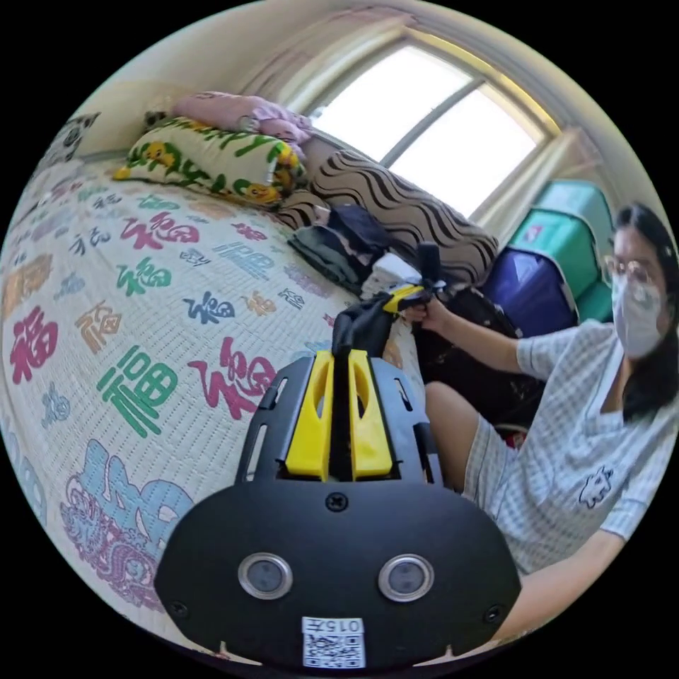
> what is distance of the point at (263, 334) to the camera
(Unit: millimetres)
Close to 311 millimetres.
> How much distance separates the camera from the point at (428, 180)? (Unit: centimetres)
That's 94.5 centimetres.
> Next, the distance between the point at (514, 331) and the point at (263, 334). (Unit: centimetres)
Looks like 84.8 centimetres.
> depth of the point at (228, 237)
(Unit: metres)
Roughly 0.431 metres from the viewpoint.
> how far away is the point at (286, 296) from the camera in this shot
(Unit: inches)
16.5 inches.
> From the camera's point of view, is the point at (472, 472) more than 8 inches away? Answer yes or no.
Yes
